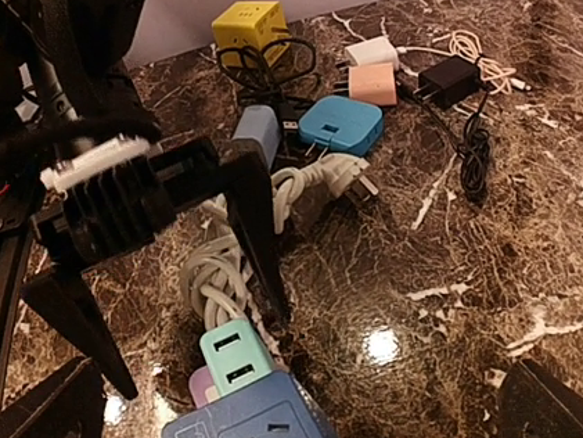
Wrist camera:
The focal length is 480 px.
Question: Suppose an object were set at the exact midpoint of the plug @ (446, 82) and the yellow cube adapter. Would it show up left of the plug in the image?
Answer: Yes

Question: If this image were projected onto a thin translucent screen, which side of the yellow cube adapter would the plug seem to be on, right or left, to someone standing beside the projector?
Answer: Right

